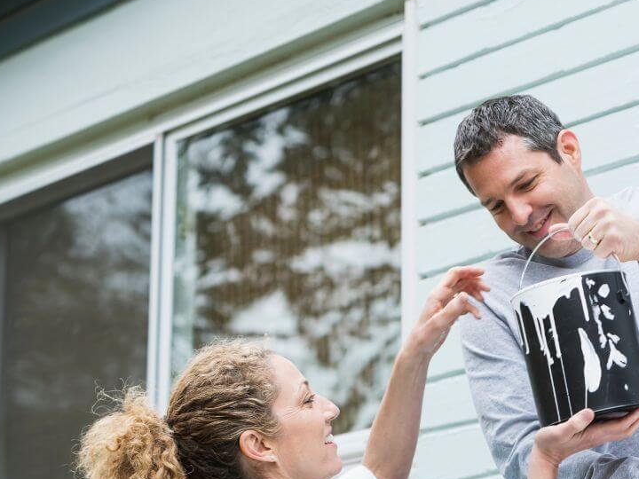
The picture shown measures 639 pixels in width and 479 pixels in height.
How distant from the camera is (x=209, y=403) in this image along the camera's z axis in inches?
95.4

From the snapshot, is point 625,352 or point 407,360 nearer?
point 625,352

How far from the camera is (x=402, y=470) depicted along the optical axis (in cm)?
273

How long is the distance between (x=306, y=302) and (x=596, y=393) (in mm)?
2342

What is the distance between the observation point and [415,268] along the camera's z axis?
381 cm

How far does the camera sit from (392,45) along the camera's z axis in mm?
4138

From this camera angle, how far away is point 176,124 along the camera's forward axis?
4729mm

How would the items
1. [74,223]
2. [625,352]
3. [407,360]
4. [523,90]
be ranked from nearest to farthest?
[625,352]
[407,360]
[523,90]
[74,223]

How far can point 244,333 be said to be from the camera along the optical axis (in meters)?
4.56

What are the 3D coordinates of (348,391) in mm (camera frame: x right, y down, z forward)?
(86, 454, 4173)

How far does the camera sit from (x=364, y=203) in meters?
4.30

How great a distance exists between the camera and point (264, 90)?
4482 millimetres

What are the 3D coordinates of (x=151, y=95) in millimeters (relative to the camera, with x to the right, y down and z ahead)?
(-557, -479, 4713)

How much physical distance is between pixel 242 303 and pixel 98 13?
1.21m

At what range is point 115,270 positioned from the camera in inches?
201

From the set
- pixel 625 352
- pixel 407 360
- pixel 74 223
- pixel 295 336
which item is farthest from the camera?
pixel 74 223

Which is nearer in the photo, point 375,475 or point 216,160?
point 375,475

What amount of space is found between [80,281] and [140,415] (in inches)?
114

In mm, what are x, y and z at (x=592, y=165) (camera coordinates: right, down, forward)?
(662, -180, 3364)

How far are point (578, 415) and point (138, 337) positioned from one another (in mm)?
3002

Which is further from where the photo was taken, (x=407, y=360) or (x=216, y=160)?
(x=216, y=160)

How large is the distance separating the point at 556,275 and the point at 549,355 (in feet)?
1.32

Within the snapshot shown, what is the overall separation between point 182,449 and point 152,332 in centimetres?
224
